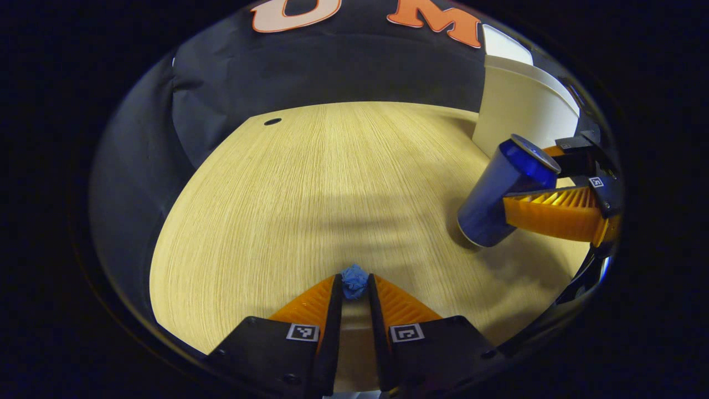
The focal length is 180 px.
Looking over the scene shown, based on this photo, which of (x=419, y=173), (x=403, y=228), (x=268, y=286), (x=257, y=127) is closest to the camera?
(x=268, y=286)

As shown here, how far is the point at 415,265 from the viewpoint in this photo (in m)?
0.16

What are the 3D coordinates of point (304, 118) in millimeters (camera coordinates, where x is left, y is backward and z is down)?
(137, -428, -271)

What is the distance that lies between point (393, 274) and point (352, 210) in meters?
0.10

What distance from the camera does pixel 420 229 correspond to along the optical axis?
0.612 feet

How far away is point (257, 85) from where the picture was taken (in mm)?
409

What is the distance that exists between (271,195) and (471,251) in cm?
26.8

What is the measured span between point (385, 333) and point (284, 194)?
21.9 cm

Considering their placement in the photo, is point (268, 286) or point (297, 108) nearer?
point (268, 286)

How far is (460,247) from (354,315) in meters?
0.14

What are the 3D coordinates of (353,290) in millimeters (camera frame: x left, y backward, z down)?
(1, -122, 75)

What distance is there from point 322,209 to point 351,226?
0.05m

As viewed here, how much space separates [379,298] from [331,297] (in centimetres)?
3.0

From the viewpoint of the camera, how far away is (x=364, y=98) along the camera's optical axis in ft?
1.73

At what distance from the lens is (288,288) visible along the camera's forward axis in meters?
0.15

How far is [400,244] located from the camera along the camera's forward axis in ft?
0.58

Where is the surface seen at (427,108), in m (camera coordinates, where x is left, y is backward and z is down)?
(-0.251, -0.485, -0.370)

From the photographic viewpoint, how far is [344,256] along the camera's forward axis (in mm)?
170

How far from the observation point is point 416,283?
0.15 metres

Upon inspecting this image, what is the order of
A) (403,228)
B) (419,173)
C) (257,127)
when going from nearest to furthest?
1. (403,228)
2. (419,173)
3. (257,127)

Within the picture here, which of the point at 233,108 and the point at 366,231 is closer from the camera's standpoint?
the point at 366,231

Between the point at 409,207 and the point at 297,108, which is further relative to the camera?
the point at 297,108

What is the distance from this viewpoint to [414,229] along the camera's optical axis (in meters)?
0.19
